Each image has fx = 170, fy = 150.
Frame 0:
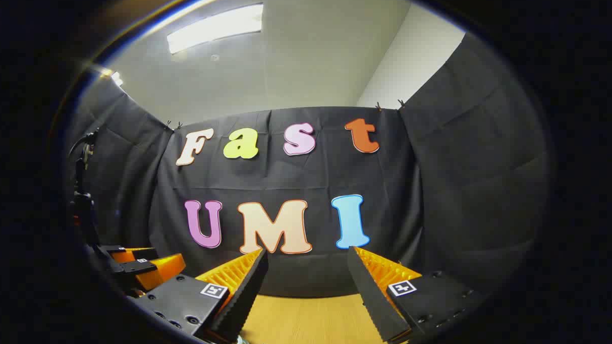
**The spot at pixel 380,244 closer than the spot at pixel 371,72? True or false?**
True

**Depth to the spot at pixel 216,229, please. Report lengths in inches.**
About 27.6 in

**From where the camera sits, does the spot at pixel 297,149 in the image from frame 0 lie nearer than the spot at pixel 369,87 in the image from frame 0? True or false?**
True

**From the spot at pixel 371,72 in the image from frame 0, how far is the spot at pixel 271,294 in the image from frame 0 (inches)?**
About 113.8 in

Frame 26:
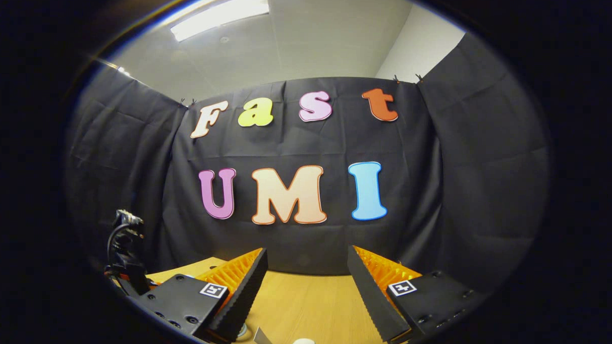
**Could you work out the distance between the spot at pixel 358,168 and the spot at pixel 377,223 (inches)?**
About 12.6 in

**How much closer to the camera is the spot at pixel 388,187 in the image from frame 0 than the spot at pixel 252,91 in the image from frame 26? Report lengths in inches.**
7.7 in

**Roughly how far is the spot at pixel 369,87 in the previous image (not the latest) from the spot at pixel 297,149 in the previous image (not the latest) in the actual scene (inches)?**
About 76.4 in

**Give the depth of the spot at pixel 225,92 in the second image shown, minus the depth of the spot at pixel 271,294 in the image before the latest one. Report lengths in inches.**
16.8 in

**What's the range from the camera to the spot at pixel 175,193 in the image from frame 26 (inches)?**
About 32.9 in

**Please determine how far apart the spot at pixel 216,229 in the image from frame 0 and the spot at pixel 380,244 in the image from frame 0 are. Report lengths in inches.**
About 33.6 in

